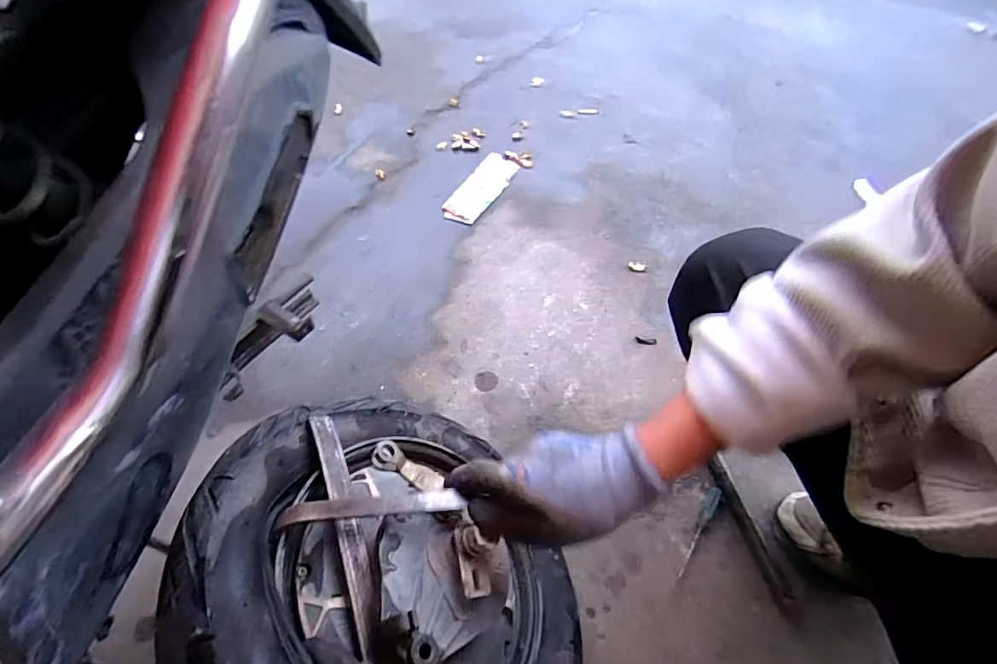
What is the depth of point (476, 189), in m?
0.940
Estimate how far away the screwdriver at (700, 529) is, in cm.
61.6
